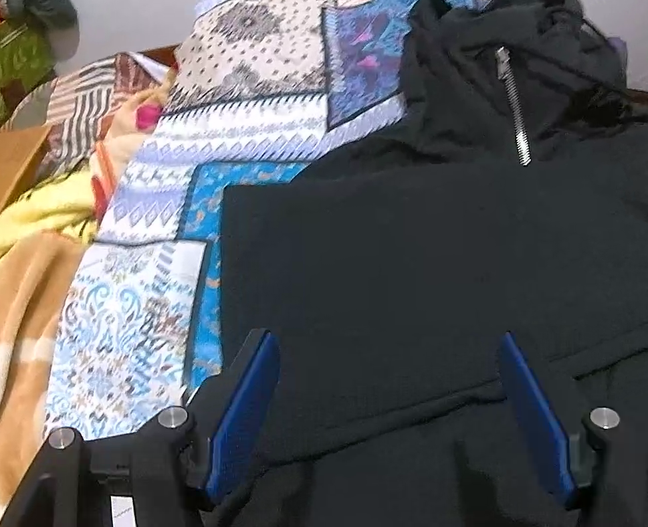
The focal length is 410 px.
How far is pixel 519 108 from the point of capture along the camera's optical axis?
0.308 metres

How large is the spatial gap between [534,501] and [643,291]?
14.0 cm

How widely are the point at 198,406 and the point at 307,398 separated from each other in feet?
0.536

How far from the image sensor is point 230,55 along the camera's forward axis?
0.475 meters

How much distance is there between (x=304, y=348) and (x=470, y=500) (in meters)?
0.140

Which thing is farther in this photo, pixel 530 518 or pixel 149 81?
pixel 149 81

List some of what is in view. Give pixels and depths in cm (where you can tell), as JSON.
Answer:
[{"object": "black zip hoodie", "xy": [489, 254], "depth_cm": 26.1}, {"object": "patchwork quilt", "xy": [255, 81], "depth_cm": 47.2}, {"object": "yellow blanket", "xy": [7, 269]}]

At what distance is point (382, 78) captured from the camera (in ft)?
1.428

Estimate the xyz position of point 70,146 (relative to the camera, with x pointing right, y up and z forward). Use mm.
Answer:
(-537, 225, 712)

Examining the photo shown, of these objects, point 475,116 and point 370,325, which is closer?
point 370,325

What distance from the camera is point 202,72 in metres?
0.484

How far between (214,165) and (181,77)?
18.9 cm

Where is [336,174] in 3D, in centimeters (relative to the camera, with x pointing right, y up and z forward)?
(1.0, 7.8, 35.4)

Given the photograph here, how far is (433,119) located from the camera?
0.342m

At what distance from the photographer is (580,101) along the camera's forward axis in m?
0.282

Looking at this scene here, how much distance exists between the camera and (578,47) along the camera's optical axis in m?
0.288

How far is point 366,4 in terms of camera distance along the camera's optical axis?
54.5 centimetres

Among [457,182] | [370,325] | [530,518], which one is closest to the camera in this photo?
[530,518]
